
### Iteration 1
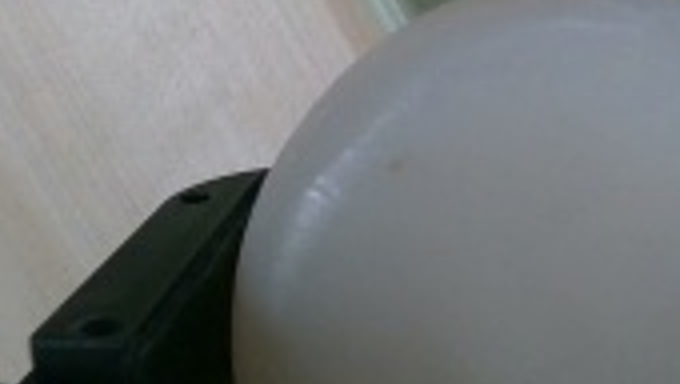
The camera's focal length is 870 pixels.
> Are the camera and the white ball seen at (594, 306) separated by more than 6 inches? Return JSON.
{"answer": false}

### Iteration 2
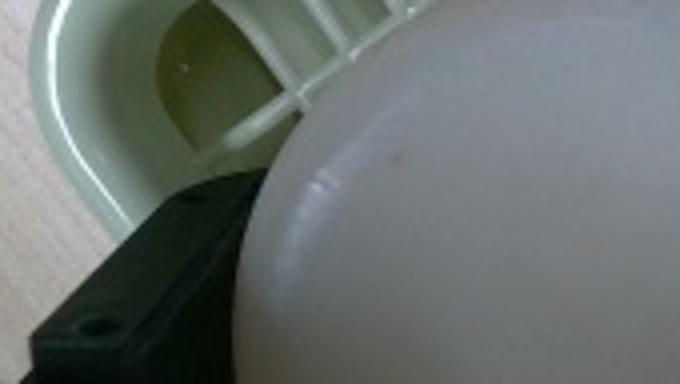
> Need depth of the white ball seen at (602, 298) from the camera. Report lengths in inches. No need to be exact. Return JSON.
{"answer_in": 3}
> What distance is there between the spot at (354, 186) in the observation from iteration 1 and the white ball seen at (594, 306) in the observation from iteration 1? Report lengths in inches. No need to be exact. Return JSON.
{"answer_in": 1}
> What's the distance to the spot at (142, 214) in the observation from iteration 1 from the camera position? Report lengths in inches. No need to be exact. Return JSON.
{"answer_in": 8}
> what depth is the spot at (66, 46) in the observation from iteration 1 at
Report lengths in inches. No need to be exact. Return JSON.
{"answer_in": 8}
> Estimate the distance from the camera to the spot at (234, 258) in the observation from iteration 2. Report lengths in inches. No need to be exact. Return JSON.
{"answer_in": 3}
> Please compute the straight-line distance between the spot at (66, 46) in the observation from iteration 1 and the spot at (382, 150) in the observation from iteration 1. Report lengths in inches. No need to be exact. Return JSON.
{"answer_in": 6}
